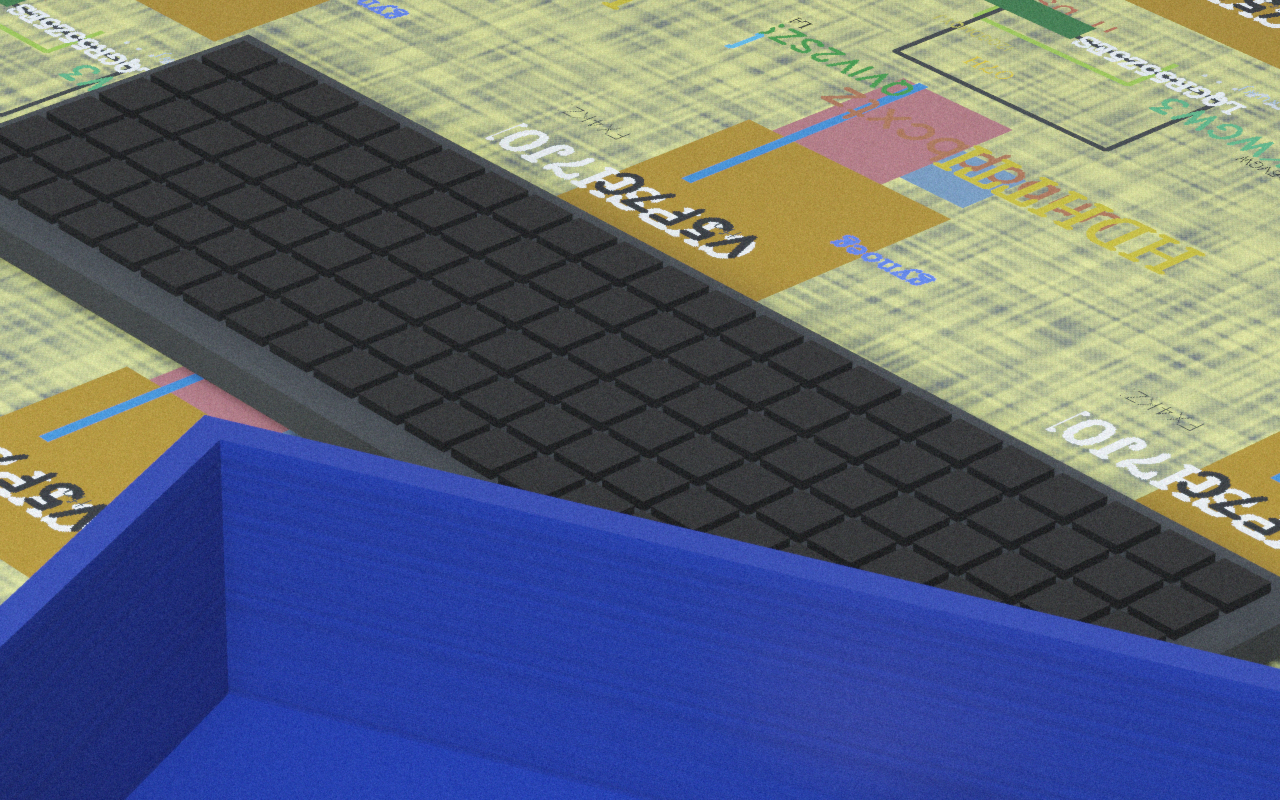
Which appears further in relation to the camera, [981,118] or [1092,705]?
[981,118]

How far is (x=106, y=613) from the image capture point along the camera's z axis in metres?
1.310

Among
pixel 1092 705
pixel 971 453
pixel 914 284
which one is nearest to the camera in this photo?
pixel 1092 705

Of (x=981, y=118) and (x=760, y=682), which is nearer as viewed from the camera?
(x=760, y=682)

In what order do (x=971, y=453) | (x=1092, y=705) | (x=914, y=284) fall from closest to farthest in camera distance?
(x=1092, y=705), (x=971, y=453), (x=914, y=284)

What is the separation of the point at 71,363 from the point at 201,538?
0.197 meters

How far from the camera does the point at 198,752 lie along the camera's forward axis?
4.458 feet

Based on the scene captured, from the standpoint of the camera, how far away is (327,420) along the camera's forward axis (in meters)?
1.484

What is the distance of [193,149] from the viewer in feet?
5.297

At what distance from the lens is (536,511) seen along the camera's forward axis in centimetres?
131.8

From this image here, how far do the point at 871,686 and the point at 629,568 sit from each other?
0.064m

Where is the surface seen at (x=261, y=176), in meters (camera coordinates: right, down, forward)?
(-0.108, -0.064, 1.598)

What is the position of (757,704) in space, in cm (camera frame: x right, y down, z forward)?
(2.8, 7.1, 131.5)

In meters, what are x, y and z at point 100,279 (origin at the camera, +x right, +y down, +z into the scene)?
(-0.149, -0.033, 1.550)

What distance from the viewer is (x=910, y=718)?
1.298 m

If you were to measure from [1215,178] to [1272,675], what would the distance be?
0.402 metres

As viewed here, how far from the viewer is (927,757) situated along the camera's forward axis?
4.267 feet

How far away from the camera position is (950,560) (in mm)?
1413

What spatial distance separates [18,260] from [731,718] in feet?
1.127

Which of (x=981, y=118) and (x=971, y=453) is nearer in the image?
(x=971, y=453)

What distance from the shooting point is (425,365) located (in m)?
1.504

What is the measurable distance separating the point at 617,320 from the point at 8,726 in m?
0.299

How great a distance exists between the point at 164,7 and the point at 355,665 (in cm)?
42.4
